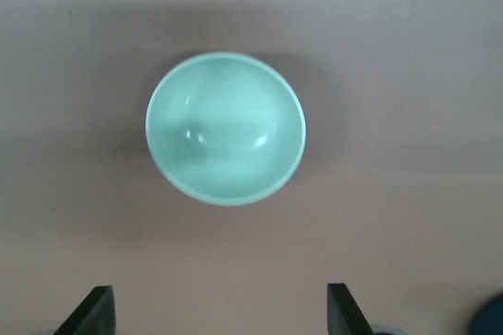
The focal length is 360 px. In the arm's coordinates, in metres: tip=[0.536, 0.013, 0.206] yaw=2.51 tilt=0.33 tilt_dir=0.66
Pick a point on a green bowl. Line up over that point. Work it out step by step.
Green bowl: pixel (226, 125)
Going straight down, the gripper lands at: (251, 131)
Offset right in the image: about -0.025 m
Offset up in the image: about 0.005 m
Image right, in the arm's axes = (cos(yaw), sin(yaw)) = (cos(2.51), sin(2.51)) = (-0.807, 0.590)
Image up, in the arm's axes = (-sin(yaw), cos(yaw)) = (-0.590, -0.807)
Move = offset right * image right + offset up * image up = -0.025 * (-0.807, 0.590) + 0.005 * (-0.590, -0.807) = (0.017, -0.019) m
Goal = tip + move = (0.536, 0.013) + (0.017, -0.019) = (0.553, -0.006) m
Length of the move = sqrt(0.017^2 + (-0.019)^2) = 0.025 m
Already lined up (within 0.02 m)? 0.025 >= 0.02, so no
